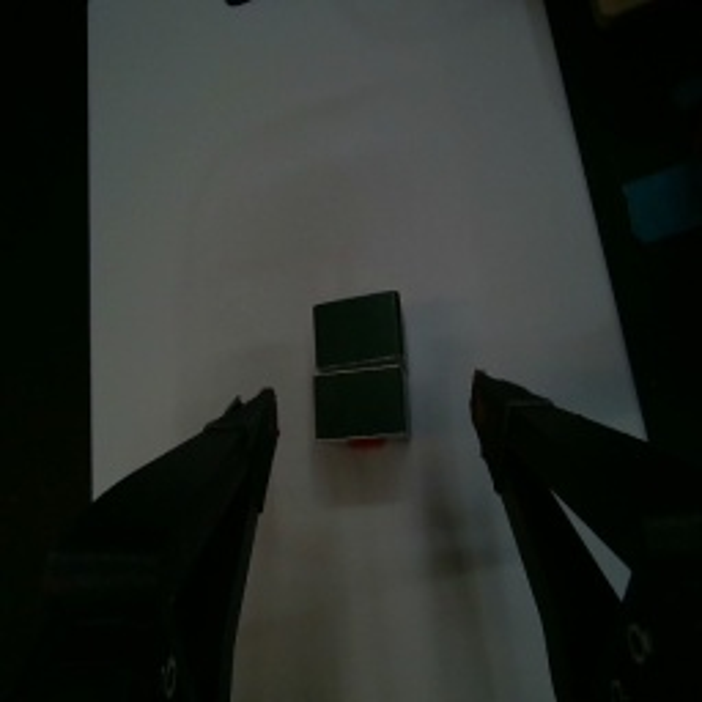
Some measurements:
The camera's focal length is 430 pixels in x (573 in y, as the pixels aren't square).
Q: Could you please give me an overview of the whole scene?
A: In a dimly lit scene, two dark green, block-like pieces sit together on a pale, flat surface. Two black gripper fingers reach in from the lower left and lower right, on either side of them. The areas beyond the pale surface are very dark, with a bluish object visible at the right.
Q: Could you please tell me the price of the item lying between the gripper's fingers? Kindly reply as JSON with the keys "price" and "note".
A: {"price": null, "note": "The price can't be told from the photo."}
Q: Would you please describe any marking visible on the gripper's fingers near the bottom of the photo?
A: Small, pale letter-like markings
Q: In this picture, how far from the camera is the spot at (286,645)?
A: 18.4 cm
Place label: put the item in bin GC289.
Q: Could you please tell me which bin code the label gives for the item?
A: GC289
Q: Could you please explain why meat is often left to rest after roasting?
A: Resting lets the juices settle back through the meat, so less is lost when it is carved.
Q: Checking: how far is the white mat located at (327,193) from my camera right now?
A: 22.1 cm
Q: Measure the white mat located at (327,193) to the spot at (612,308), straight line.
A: 13.9 cm
